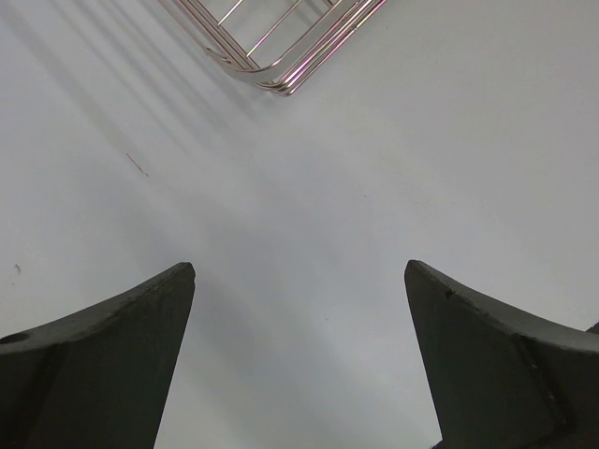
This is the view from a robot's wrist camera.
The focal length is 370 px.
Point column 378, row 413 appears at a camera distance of 27.7 cm.
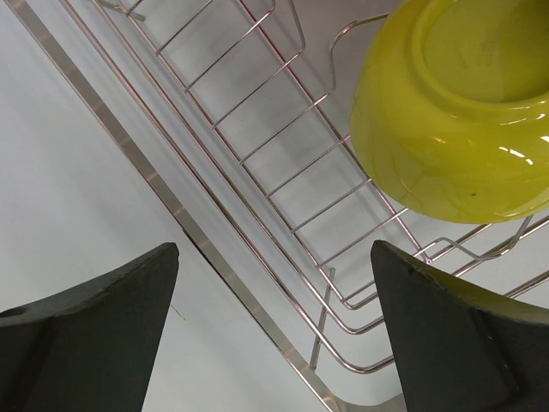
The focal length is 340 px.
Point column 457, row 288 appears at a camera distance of 8.7 cm.
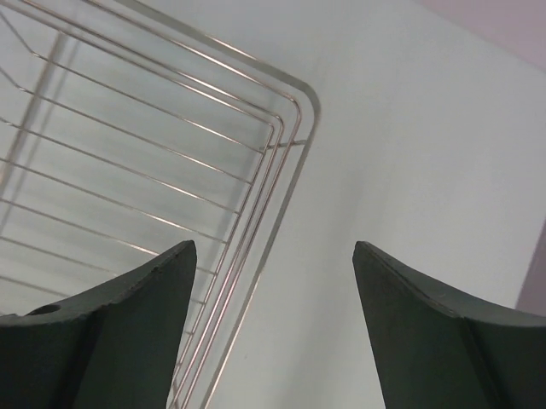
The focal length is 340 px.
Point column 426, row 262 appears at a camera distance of 37.8 cm.
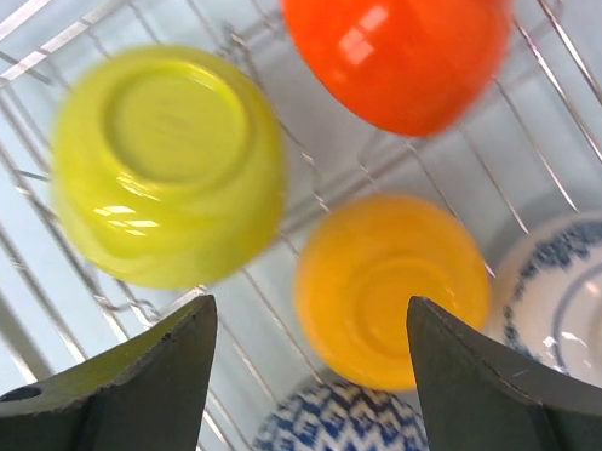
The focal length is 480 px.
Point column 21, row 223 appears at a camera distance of 32.4 cm.
